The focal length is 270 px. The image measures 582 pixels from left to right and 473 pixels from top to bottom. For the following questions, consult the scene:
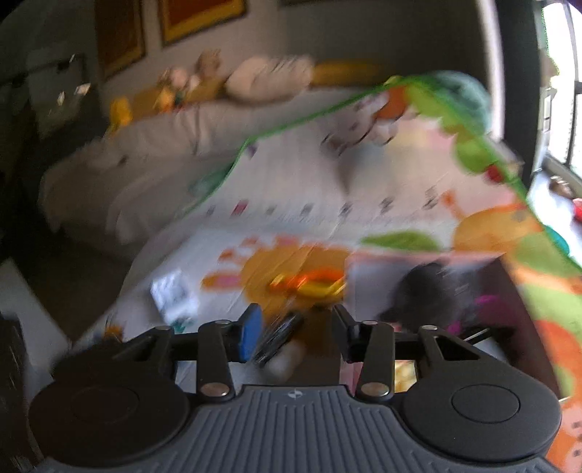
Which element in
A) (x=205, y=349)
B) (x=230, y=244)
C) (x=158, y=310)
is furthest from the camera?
(x=230, y=244)

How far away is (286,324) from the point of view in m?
0.299

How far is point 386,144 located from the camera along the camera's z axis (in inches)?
20.27

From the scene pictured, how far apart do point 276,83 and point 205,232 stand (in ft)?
2.720

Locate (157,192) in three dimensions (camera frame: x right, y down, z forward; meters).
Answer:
(-0.559, -0.217, 0.986)

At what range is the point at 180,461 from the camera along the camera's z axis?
34mm

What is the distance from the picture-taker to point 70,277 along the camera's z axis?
1.342 meters

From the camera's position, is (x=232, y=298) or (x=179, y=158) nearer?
(x=232, y=298)

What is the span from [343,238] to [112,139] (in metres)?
2.044

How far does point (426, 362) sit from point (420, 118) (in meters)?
0.515

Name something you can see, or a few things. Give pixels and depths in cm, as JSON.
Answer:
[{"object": "mat", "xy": [309, 189], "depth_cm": 69.1}, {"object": "white-blue pack", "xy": [175, 291], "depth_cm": 35.8}, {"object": "orange-yellow toy", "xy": [309, 282], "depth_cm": 35.6}]

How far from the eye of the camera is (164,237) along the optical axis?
662 millimetres

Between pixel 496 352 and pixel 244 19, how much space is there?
1.706 meters

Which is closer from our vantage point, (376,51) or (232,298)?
(232,298)

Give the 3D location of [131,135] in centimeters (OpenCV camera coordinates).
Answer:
(-116.9, -78.9, 156.1)

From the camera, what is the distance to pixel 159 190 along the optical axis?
1007 mm

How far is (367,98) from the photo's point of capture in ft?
1.670

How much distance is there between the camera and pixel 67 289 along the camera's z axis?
1242 mm
